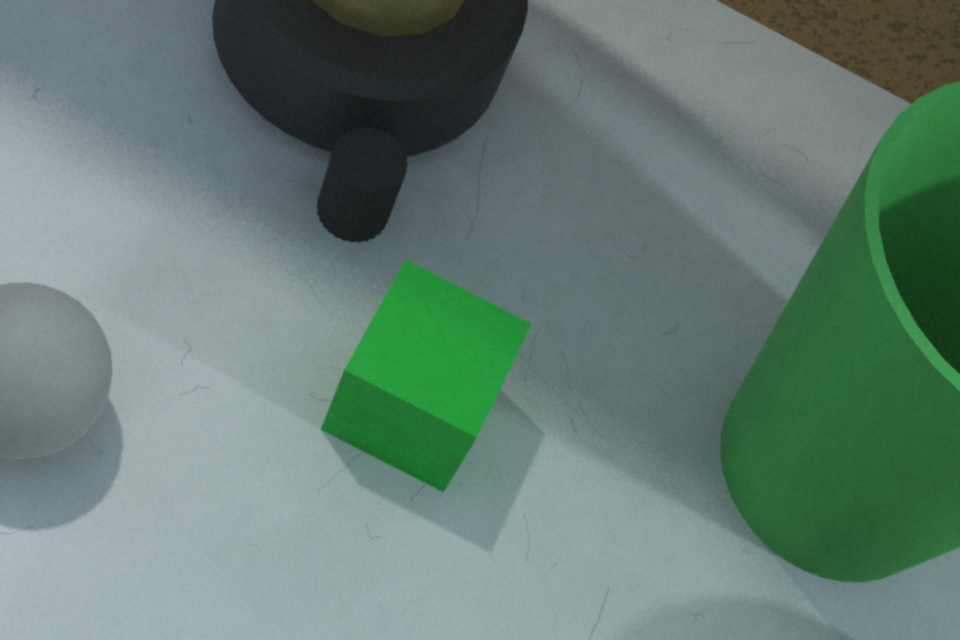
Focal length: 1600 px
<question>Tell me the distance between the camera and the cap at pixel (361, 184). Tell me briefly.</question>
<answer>Depth: 40cm.</answer>
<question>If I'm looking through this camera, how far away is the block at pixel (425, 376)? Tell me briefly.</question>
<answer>37cm.</answer>
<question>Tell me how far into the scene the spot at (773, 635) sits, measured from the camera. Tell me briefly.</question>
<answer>40cm or so.</answer>
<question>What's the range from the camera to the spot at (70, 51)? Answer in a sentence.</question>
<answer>Its depth is about 43cm.</answer>
